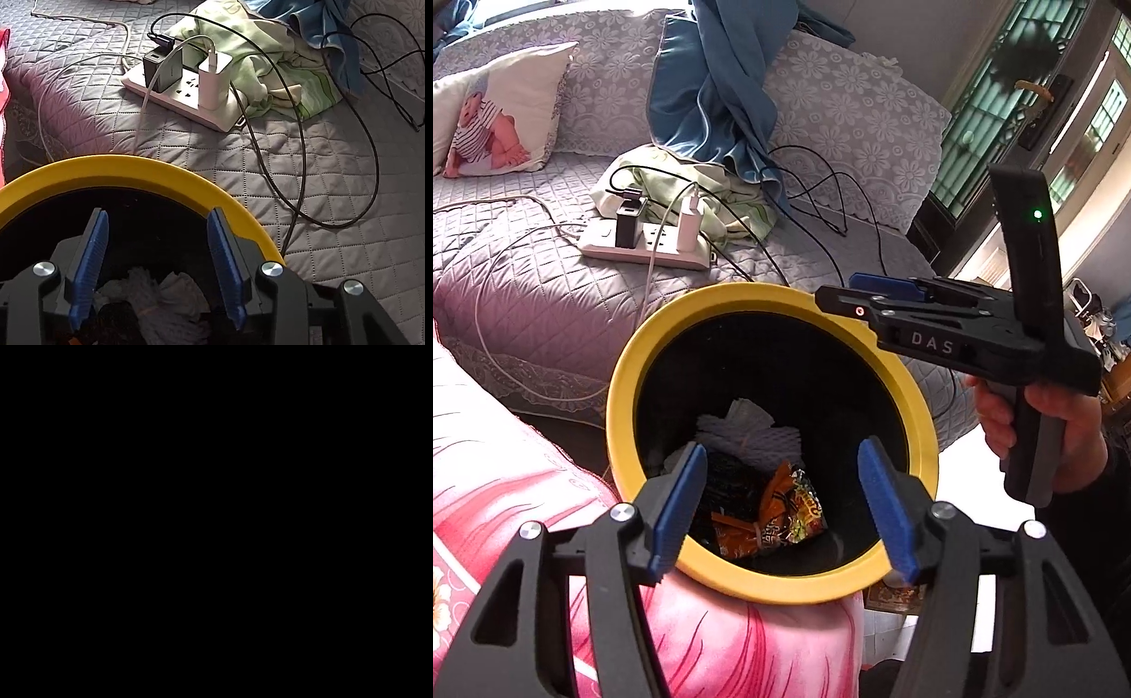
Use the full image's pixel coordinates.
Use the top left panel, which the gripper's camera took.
please estimate depth for the grey quilted sofa at [367, 201]
Reply in plain English. Close to 0.337m.
Distance of the point at [91, 244] relative to the grey quilted sofa at [367, 201]? Reply in plain English. Around 0.350m.
how much further back is the point at [115, 319] compared to the point at [91, 244]
Reply in plain English. The point at [115, 319] is farther by 0.204m.
depth check: the point at [8, 81] vs the point at [313, 110], which is farther
Reply in plain English. I think the point at [8, 81].
Camera-to-point at [4, 6] range? Reply in plain English. Maybe 0.742m.
Give me the depth of the point at [362, 305]. Reply in plain English. Depth: 0.069m.
